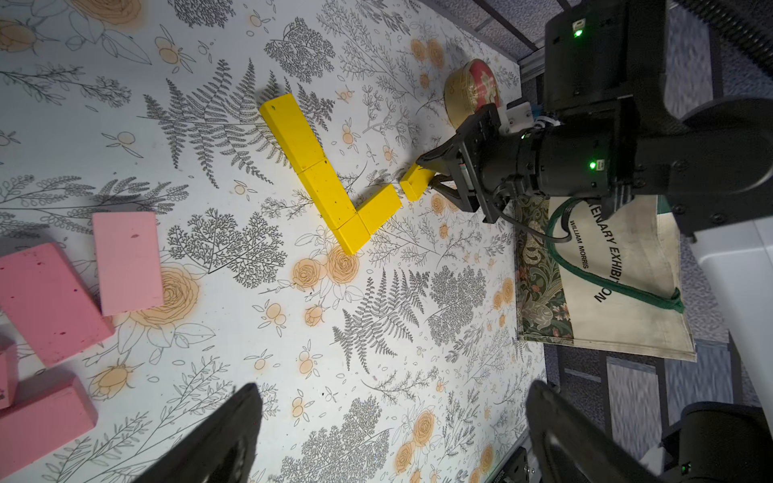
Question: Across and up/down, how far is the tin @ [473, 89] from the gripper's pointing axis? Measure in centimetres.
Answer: Right 12.1 centimetres, up 9.2 centimetres

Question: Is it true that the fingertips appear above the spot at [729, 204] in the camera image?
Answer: No

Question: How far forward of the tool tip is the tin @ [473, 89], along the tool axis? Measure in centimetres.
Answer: 38.3 centimetres

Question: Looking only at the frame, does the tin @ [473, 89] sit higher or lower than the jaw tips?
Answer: Higher

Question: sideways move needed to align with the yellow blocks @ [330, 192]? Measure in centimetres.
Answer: Left 5.8 centimetres

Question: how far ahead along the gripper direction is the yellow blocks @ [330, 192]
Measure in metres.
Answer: 0.195 metres

